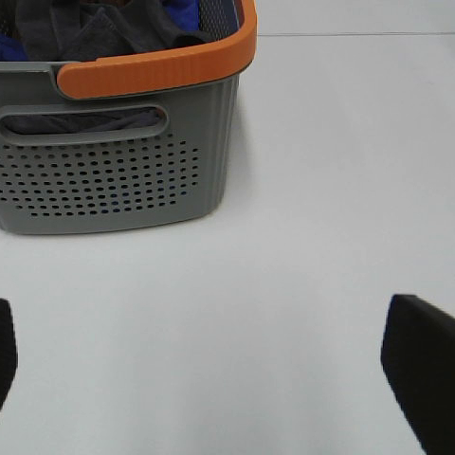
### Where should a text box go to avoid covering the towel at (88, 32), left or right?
right

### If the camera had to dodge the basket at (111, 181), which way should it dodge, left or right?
right

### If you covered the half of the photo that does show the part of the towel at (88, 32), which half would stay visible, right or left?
right

